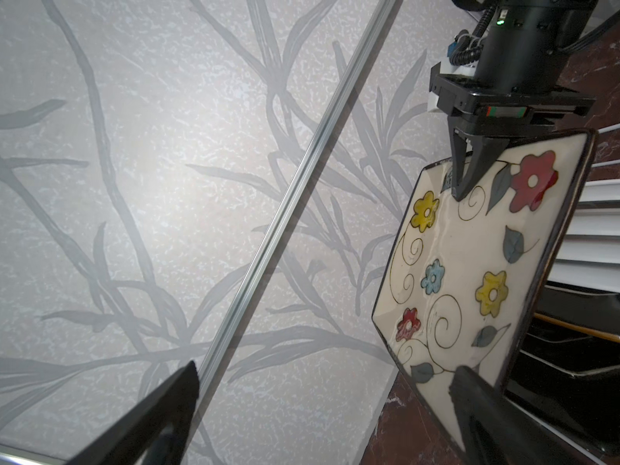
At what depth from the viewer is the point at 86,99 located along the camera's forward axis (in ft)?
1.61

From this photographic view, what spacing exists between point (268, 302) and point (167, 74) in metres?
0.47

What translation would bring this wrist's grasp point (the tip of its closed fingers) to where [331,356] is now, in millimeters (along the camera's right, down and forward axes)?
(46, 217, 507)

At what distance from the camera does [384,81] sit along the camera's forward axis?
1.971 feet

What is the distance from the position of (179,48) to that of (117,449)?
0.62 metres

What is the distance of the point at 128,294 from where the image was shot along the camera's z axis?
52.0 cm

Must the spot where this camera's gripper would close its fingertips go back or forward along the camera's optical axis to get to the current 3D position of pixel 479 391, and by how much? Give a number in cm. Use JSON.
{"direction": "back", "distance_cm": 1.9}

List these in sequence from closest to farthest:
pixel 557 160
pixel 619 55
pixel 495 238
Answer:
pixel 557 160 → pixel 495 238 → pixel 619 55

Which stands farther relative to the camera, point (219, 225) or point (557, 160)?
point (219, 225)

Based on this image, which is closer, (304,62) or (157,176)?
(157,176)

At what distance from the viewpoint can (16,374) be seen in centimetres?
48.9

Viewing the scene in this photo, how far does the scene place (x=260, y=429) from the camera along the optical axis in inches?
22.63

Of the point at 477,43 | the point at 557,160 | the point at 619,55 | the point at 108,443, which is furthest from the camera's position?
the point at 619,55

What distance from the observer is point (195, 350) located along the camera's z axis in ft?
1.79

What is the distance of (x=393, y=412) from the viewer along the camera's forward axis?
0.55m

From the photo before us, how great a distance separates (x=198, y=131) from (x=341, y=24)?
0.38 metres

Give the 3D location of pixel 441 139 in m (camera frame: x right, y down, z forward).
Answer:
(0.331, -0.217, 0.634)

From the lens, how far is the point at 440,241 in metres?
0.26

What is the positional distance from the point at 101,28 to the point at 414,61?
2.088 ft

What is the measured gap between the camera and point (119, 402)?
1.708 ft

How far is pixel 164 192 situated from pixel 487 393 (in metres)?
0.57

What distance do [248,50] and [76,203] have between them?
0.42 m

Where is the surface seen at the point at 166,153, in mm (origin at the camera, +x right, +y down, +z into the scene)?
(-276, -143, 522)

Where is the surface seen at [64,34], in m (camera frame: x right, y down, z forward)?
(-0.424, -0.322, 0.479)

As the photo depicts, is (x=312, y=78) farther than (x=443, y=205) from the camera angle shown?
Yes

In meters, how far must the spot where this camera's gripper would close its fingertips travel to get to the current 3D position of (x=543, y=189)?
0.18

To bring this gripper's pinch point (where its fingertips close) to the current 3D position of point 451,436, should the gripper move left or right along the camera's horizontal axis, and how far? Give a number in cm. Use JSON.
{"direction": "right", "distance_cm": 9.4}
